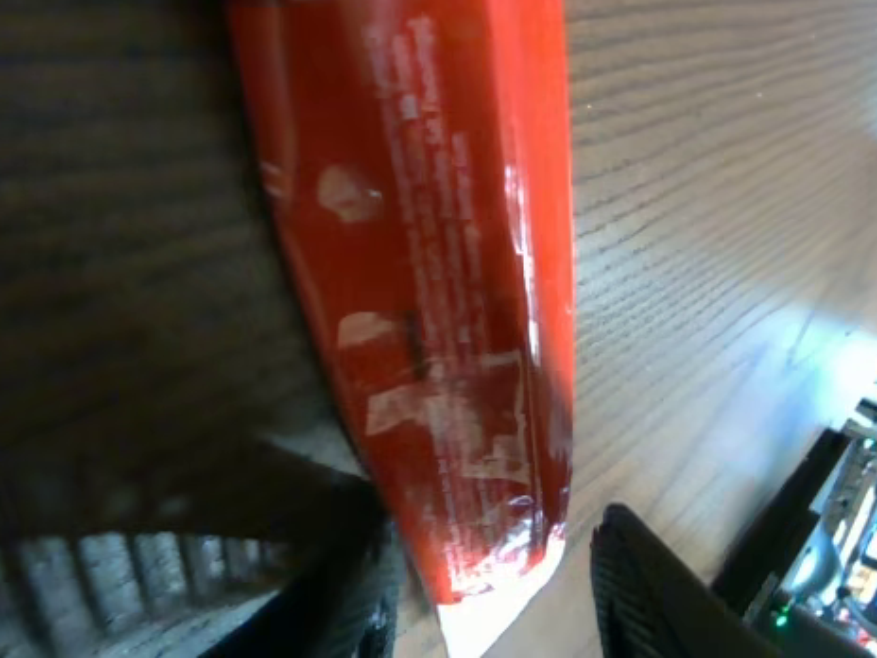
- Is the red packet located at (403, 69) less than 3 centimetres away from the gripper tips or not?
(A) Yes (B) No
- B
